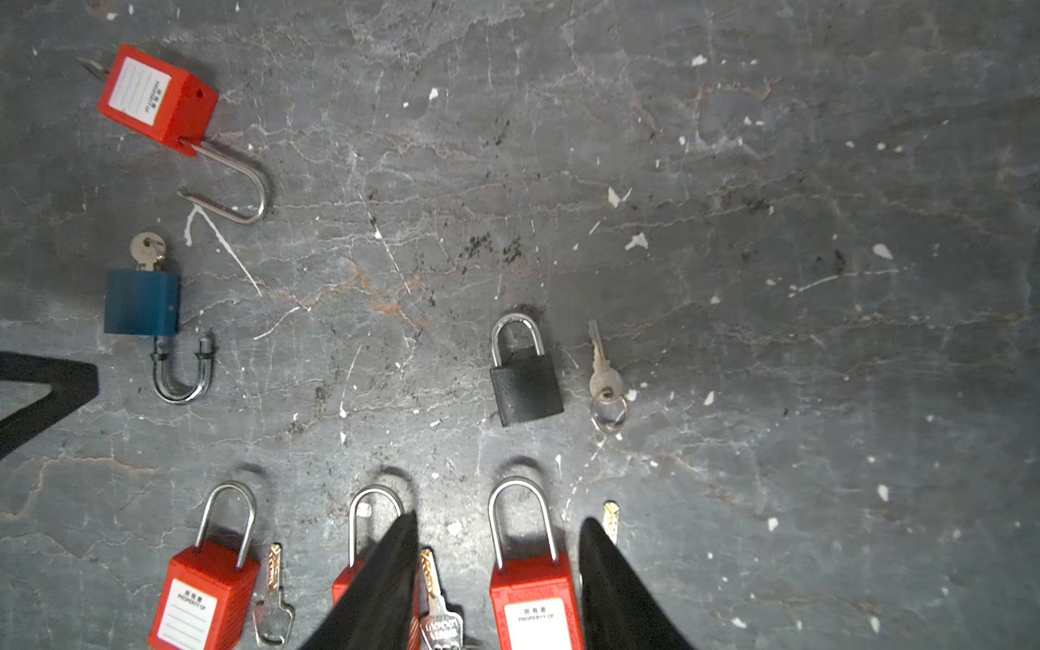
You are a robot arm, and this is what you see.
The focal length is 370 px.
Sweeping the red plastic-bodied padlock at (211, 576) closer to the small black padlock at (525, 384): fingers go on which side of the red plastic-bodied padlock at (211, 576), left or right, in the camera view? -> left
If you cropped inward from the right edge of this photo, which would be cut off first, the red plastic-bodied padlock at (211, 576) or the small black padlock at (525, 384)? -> the small black padlock
